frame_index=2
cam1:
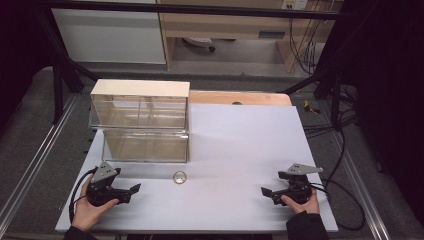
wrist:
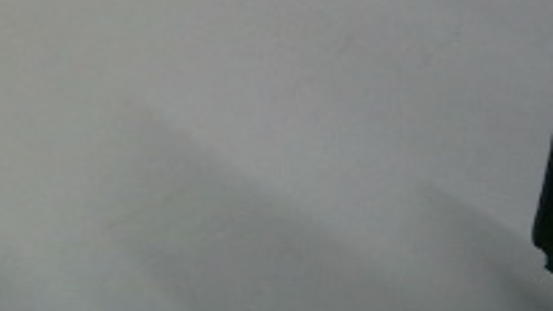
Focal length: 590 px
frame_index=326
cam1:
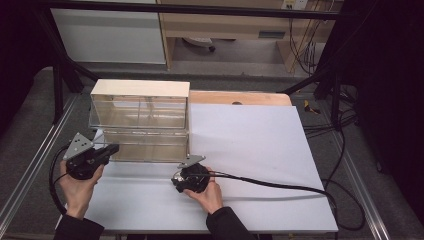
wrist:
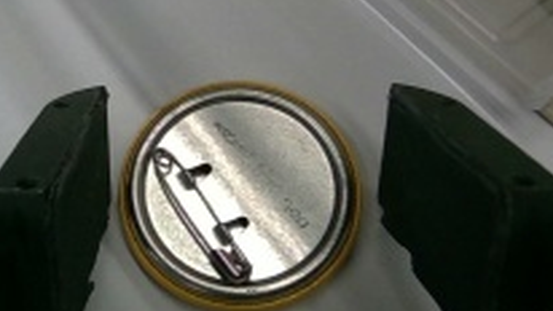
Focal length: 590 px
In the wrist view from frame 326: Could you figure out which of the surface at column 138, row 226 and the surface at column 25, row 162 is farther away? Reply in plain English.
Given the surface at column 138, row 226 and the surface at column 25, row 162, the farther one from the lens is the surface at column 138, row 226.

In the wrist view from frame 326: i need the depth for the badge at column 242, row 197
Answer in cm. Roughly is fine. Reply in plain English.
Measured from the camera, the badge at column 242, row 197 is 11 cm away.

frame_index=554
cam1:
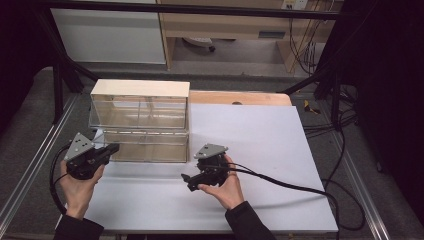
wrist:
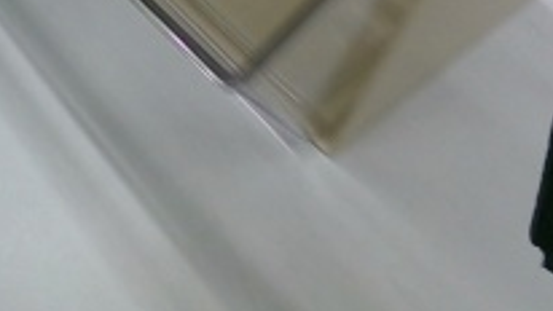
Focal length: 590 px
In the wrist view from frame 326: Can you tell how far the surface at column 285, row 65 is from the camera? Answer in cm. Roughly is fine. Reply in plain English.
The distance between the camera and the surface at column 285, row 65 comes out to 12 cm.

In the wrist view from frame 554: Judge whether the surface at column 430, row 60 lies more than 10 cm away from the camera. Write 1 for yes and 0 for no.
1

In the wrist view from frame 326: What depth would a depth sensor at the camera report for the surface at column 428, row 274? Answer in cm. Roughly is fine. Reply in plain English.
The surface at column 428, row 274 sits 9 cm from the camera.

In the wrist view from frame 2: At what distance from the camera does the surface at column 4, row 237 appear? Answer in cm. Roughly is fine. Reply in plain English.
The scene depth at the surface at column 4, row 237 is 13 cm.

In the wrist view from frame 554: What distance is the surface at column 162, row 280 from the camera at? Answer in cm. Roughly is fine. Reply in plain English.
The range from the camera to the surface at column 162, row 280 is 18 cm.

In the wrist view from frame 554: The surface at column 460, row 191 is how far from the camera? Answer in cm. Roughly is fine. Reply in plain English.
The surface at column 460, row 191 has a depth from the camera of 21 cm.

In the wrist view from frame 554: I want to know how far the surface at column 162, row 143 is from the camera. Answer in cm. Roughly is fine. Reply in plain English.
From where the picture was taken, the surface at column 162, row 143 is about 21 cm away.

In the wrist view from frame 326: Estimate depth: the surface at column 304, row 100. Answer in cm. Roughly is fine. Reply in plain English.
From where the picture was taken, the surface at column 304, row 100 is about 12 cm away.

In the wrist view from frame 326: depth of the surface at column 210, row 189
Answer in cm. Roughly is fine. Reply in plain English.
The scene depth at the surface at column 210, row 189 is 11 cm.

